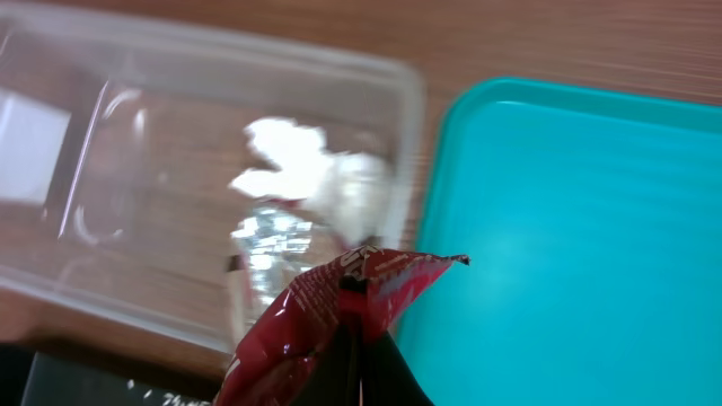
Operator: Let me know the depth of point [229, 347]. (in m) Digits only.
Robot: 0.313
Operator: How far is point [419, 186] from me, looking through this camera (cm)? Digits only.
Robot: 30.3
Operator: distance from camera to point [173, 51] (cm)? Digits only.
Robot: 24.8
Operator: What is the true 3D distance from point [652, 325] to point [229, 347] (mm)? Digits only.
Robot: 334
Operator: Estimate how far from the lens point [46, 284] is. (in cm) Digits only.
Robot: 34.4
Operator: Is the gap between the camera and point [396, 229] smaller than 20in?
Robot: Yes
